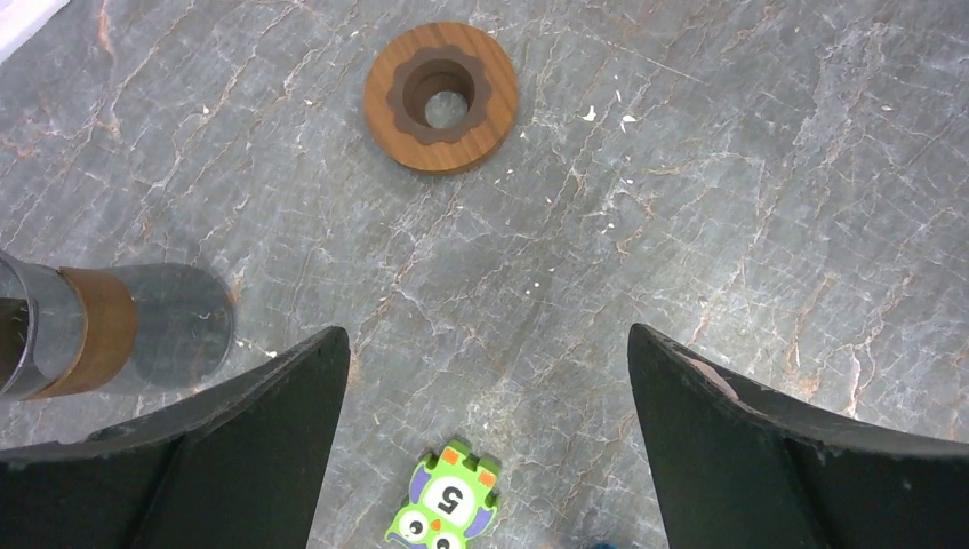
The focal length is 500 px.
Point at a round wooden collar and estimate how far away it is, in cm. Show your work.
Location: (442, 57)
Endpoints: (387, 152), (496, 42)
Size in the image = √((496 - 387)² + (152 - 42)²) = 155 px
Physical size ≈ 9.8 cm
Distance from the camera = focal length × physical size / size in the image = 500 × 9.8 / 155 = 31.6 cm
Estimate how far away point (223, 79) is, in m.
0.360
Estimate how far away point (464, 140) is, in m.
0.307
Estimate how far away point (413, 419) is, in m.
0.319
